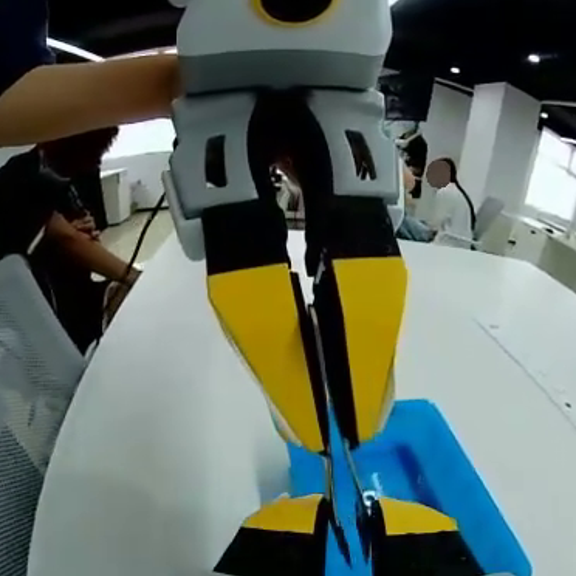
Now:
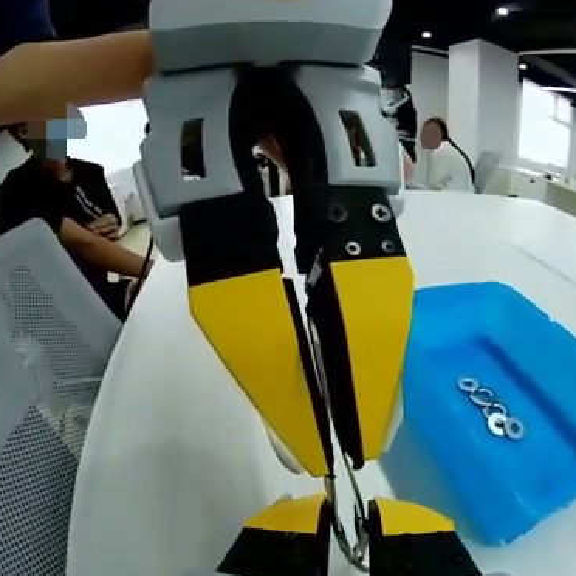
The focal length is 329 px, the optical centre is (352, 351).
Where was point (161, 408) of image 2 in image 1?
[105, 462]
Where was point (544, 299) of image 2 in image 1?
[489, 396]
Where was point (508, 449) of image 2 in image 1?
hidden
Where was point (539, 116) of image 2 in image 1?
[552, 167]
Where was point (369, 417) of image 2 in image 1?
moved
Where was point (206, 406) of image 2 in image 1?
[141, 470]
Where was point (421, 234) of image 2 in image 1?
hidden
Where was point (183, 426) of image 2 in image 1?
[120, 485]
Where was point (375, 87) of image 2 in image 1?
moved
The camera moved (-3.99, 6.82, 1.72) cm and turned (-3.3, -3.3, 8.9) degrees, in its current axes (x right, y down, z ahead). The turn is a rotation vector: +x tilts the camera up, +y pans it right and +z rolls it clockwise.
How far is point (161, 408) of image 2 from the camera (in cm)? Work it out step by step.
Match in image 1: (105, 462)
Lens distortion: too large to triangulate
Depth by eye: about 20.1 cm
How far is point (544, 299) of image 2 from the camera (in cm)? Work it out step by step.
Match in image 1: (489, 396)
Lens distortion: too large to triangulate
Depth by eye: about 34.1 cm
